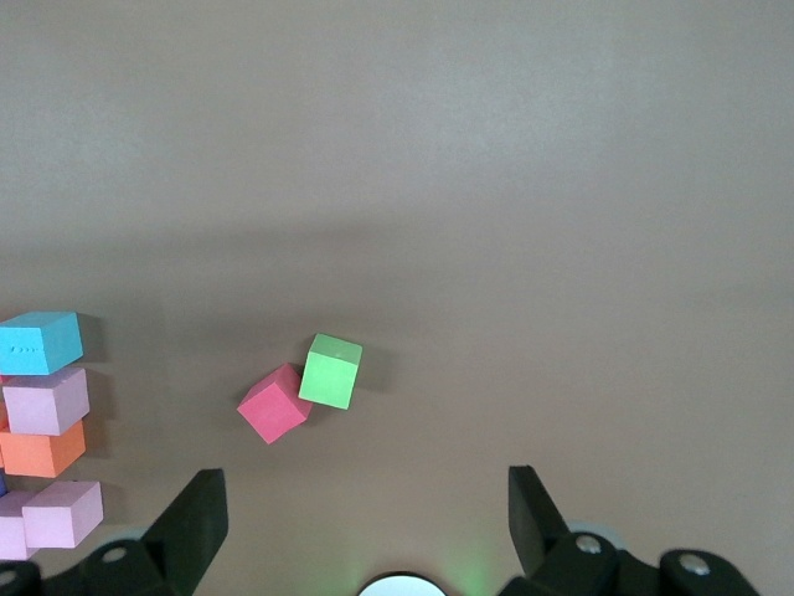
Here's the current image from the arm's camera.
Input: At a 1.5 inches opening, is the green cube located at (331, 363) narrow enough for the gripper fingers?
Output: no
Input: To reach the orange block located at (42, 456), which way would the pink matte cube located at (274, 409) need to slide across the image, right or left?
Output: left
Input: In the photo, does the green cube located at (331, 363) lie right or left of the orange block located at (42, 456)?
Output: right
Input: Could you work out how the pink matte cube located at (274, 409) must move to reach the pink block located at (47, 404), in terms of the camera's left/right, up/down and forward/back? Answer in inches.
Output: 10.6 inches left, 0.2 inches up and 0.0 inches forward
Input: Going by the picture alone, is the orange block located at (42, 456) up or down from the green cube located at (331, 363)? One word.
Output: down
